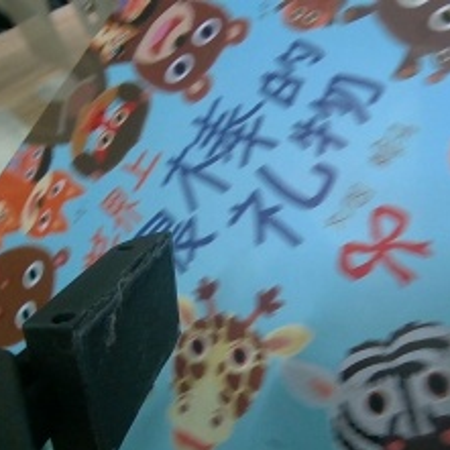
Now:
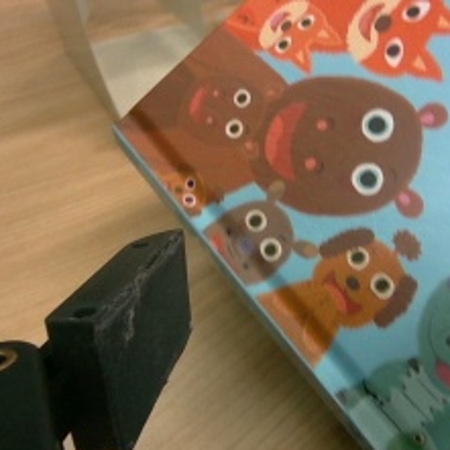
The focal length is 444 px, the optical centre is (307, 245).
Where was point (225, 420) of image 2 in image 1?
out of view
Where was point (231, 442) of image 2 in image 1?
out of view
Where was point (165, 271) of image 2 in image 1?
on the gripper
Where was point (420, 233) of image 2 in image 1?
hidden
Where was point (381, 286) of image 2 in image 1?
hidden
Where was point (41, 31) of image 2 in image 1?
out of view
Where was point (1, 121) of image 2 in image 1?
out of view
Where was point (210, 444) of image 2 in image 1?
out of view
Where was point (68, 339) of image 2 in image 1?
on the gripper
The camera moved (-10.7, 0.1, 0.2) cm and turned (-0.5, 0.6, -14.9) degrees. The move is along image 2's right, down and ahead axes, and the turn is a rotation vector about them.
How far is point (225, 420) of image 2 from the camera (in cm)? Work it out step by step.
Match in image 1: out of view, so can't triangulate
Depth by eye: about 14.9 cm
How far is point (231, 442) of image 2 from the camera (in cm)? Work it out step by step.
Match in image 1: out of view, so can't triangulate
Depth by eye: about 14.5 cm
